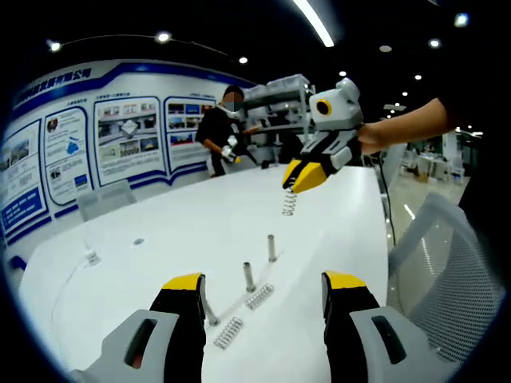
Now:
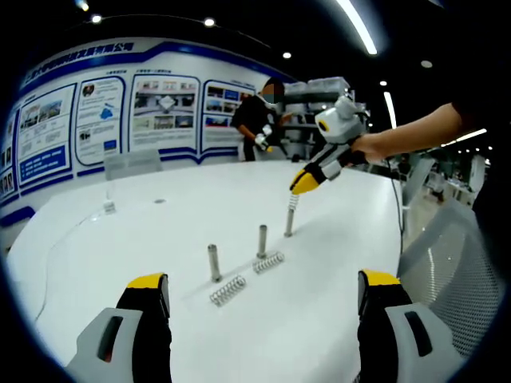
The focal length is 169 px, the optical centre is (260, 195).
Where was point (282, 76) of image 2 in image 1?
[240, 82]
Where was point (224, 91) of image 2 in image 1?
[185, 106]
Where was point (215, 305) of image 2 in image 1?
[220, 350]
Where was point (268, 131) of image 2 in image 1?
[234, 141]
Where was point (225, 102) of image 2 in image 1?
[187, 117]
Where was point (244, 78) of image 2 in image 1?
[203, 90]
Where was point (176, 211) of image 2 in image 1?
[156, 251]
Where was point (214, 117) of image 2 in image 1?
[178, 135]
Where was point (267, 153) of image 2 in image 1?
[235, 164]
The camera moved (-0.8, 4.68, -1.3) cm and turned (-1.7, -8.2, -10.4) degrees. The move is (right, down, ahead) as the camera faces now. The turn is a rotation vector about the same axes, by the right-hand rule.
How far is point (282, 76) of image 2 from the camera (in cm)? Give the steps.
Match in image 1: (240, 82)
Lens distortion: too large to triangulate
Estimated depth ≈ 283.8 cm
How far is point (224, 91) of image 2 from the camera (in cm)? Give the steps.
Match in image 1: (185, 106)
Lens distortion: too large to triangulate
Estimated depth ≈ 218.6 cm
